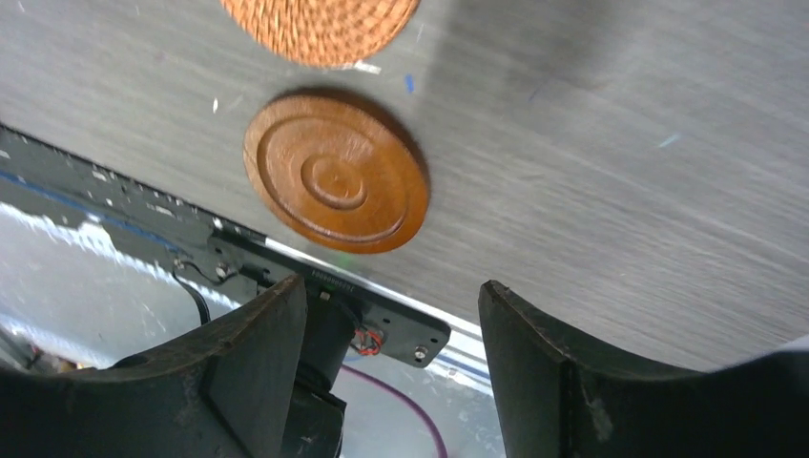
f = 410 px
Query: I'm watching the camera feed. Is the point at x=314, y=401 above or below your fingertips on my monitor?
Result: below
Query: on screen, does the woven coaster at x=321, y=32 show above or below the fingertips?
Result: above
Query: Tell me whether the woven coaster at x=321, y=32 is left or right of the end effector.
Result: left
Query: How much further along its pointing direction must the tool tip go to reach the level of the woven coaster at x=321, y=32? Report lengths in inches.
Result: approx. 3.9 in
